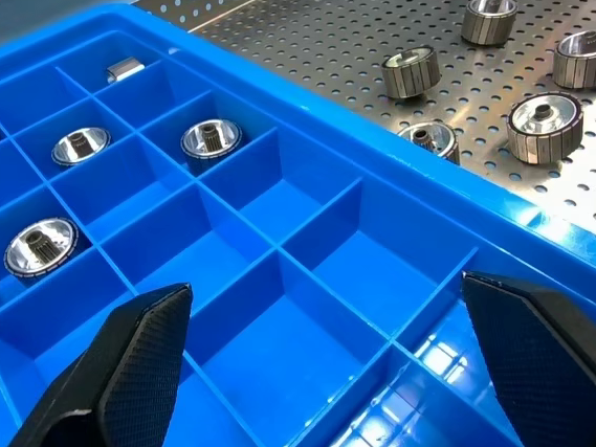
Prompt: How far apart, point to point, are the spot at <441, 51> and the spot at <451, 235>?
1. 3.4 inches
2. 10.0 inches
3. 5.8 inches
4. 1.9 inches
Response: 2

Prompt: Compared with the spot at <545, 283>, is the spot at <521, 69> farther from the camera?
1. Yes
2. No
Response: 1

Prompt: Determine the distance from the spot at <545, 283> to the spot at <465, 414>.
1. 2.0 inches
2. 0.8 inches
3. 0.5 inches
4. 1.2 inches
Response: 1

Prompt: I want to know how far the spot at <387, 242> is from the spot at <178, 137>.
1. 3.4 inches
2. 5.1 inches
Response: 2

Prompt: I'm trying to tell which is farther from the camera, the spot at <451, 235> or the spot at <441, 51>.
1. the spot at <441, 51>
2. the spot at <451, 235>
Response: 1

